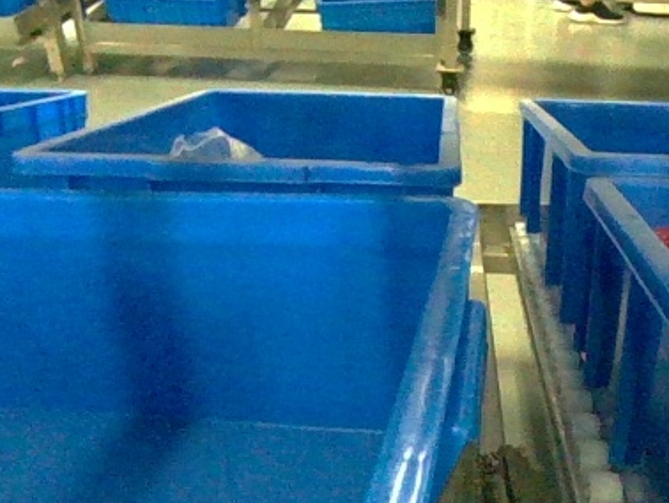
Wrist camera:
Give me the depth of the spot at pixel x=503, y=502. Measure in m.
0.082m.
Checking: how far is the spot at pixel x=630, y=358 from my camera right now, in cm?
40.7cm.
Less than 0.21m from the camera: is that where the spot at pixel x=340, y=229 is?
No.
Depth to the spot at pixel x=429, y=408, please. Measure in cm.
20.9cm.
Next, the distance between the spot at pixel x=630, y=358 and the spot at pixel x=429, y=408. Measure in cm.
24.9cm.
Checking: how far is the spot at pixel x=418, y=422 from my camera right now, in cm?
20.2cm.
